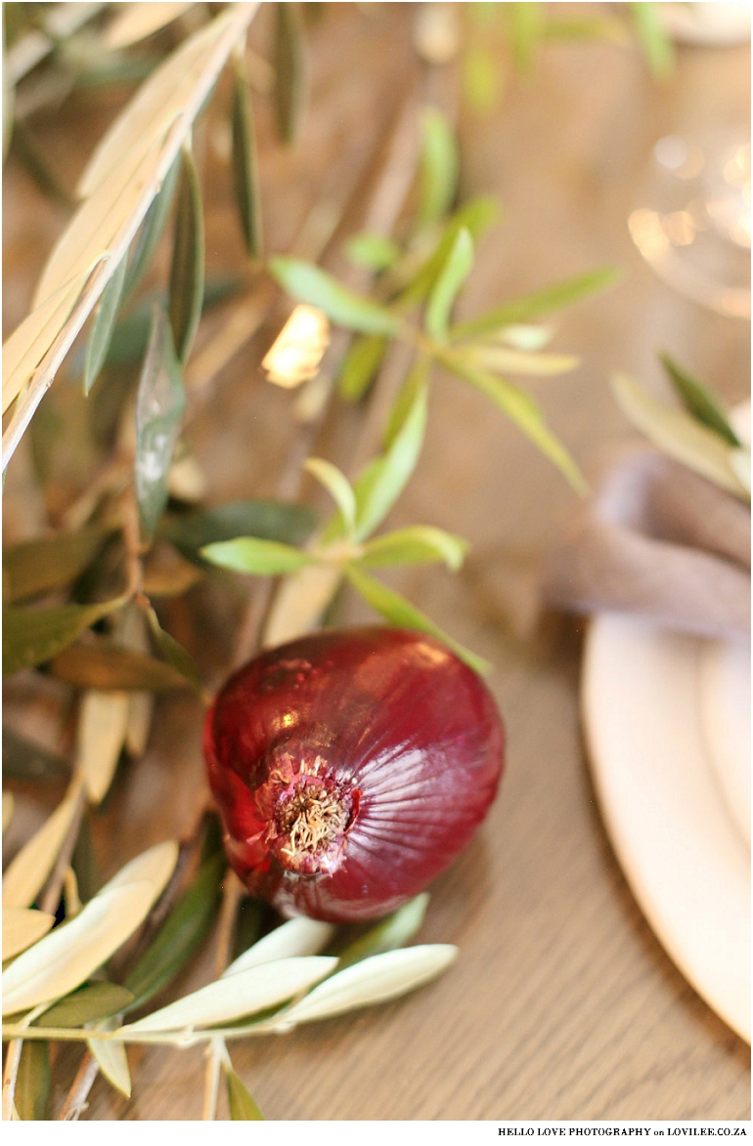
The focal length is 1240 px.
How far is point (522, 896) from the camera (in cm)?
34.3
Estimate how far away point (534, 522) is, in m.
0.422
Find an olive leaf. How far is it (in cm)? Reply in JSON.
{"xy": [157, 421], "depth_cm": 31.9}
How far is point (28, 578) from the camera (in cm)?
35.5
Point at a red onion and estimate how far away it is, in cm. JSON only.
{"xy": [351, 769], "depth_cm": 28.8}
